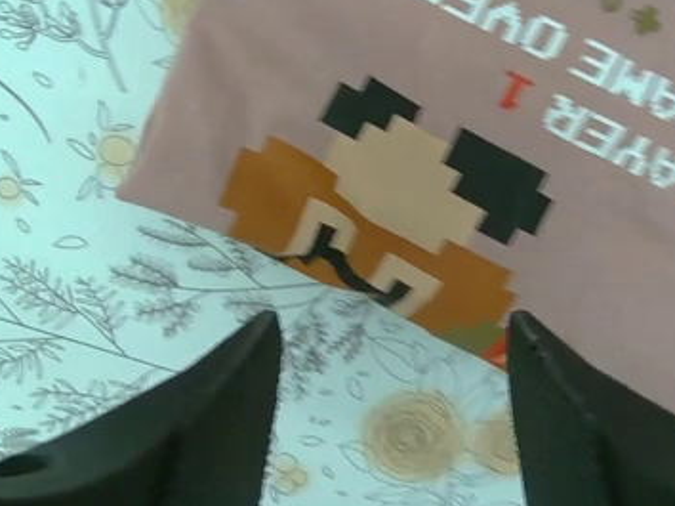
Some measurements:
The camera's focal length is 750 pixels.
Query: What depth would a depth sensor at the camera report for point (660, 94) (m)? Round it. Tell me briefly.
Result: Looks like 0.27 m.
Query: What depth would a depth sensor at the camera report for point (452, 256) (m)? Round it. Tell me briefly.
Result: Looks like 0.26 m.
Query: What depth would a depth sensor at the camera report for point (431, 422) (m)? Round it. Tell me briefly.
Result: Looks like 0.30 m.
Query: What depth would a depth sensor at the camera report for point (201, 415) (m)? Round it. Tell me briefly.
Result: Looks like 0.09 m.
Query: What depth would a depth sensor at the camera report for point (254, 400) (m)? Round it. Tell me briefly.
Result: Looks like 0.12 m.
Query: What depth would a depth sensor at the camera report for point (552, 18) (m)? Round it. Tell me briefly.
Result: Looks like 0.26 m.
Query: How long would a straight line from point (452, 256) to point (317, 283) be (m)? Round it. Tell me briefly.
Result: It's about 0.06 m.
